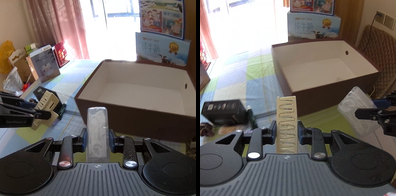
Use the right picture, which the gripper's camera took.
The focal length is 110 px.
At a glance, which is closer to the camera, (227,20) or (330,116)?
(330,116)

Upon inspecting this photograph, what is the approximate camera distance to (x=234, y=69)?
459 millimetres

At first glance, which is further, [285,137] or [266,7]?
[266,7]

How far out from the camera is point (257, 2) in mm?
1021

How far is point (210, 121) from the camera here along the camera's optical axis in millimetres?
263

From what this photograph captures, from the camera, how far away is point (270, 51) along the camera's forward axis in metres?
0.558

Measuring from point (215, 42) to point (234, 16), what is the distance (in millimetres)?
444

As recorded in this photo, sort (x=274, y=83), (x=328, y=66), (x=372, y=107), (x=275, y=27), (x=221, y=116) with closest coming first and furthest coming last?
(x=372, y=107) → (x=221, y=116) → (x=274, y=83) → (x=328, y=66) → (x=275, y=27)

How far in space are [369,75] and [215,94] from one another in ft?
1.820

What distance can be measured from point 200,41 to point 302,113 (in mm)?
601

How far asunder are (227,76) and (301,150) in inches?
17.08

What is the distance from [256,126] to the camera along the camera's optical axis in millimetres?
300

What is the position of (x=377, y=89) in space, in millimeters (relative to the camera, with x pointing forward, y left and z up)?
(688, -603, 56)

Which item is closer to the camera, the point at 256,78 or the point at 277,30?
the point at 256,78

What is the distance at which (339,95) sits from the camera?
0.318 meters

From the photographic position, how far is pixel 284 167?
52mm

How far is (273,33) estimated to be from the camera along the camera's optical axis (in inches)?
57.60

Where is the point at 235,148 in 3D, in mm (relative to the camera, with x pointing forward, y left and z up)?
(65, 43, -36)

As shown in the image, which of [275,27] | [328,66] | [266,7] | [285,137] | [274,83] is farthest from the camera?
[275,27]

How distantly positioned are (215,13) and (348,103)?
5.353 feet

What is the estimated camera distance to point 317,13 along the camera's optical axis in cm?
44.8

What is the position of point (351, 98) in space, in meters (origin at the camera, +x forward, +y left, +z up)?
(0.186, -0.095, -0.001)

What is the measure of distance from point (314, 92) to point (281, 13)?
155.6cm
